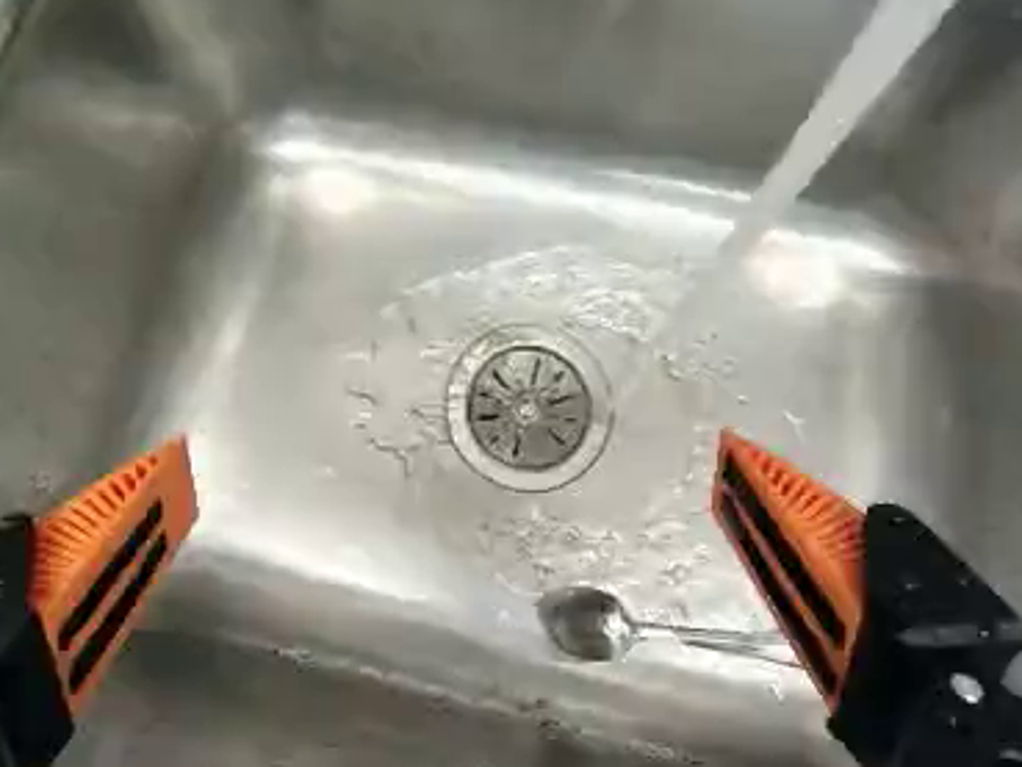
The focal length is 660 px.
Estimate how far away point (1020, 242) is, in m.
0.368
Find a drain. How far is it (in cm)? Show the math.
Position in the image: (524, 391)
Endpoints: (529, 328), (529, 488)
Span in the image = 488 − 328 = 160 px
Actual span ≈ 10.9 cm
Depth = focal length × actual span ÷ span in the image = 660 × 10.9 ÷ 160 = 45.0 cm
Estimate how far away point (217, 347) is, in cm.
45.9
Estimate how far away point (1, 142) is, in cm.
29.5
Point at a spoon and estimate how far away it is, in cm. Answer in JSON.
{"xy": [594, 627], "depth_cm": 41.3}
